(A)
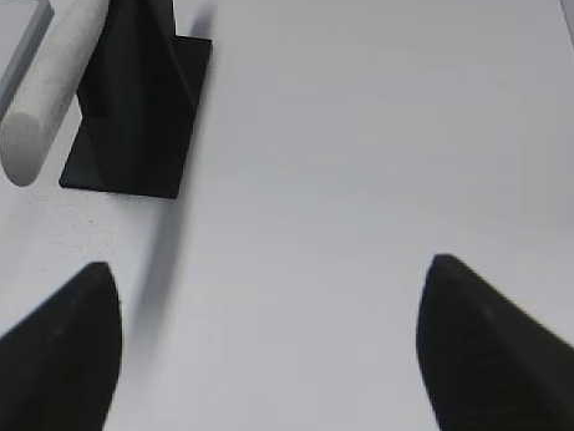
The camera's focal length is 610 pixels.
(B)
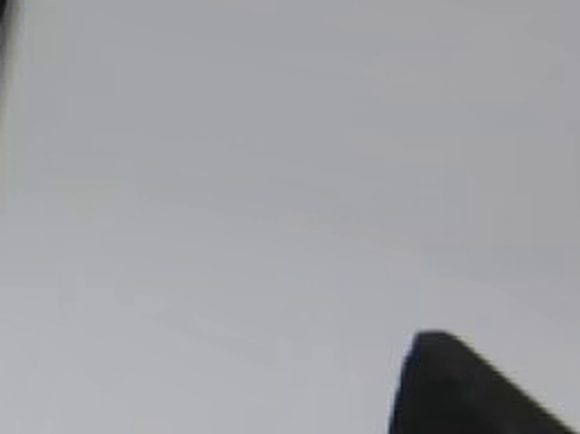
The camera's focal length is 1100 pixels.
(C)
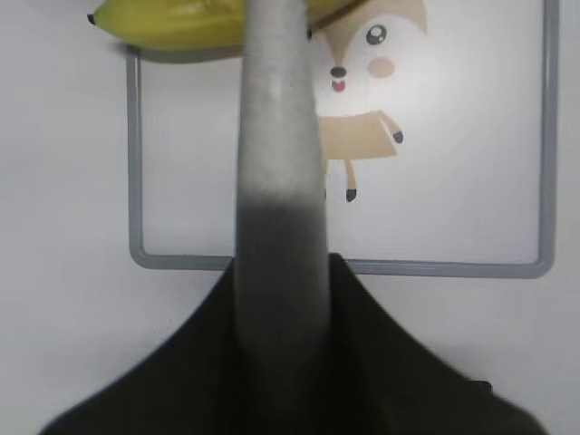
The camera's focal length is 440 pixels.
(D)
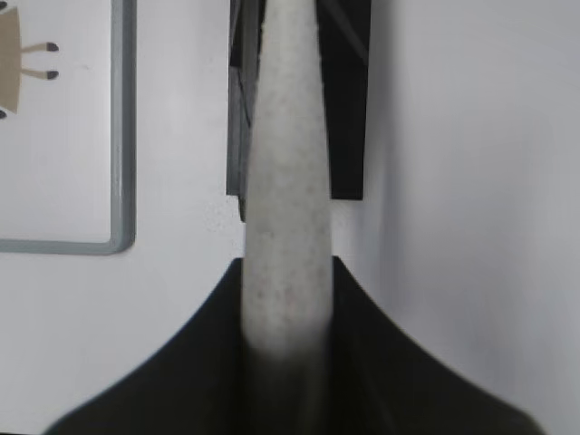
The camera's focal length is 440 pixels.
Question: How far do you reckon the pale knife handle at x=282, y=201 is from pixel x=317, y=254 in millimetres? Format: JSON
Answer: {"value_mm": 12}

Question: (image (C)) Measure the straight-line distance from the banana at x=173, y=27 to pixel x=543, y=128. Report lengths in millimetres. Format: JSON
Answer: {"value_mm": 186}

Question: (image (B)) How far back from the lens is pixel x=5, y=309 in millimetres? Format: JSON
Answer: {"value_mm": 379}

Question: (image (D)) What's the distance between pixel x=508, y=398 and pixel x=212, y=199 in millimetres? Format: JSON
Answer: {"value_mm": 207}

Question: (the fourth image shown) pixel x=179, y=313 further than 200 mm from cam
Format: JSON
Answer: {"value": true}

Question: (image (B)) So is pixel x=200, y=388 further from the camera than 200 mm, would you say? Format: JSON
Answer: {"value": true}

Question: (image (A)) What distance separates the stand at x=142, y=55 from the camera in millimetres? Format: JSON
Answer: {"value_mm": 385}

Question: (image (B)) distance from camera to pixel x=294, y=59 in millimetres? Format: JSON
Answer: {"value_mm": 471}

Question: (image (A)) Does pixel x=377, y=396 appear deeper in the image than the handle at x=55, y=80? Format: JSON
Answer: {"value": true}

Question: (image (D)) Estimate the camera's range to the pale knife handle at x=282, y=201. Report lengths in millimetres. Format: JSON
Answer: {"value_mm": 84}

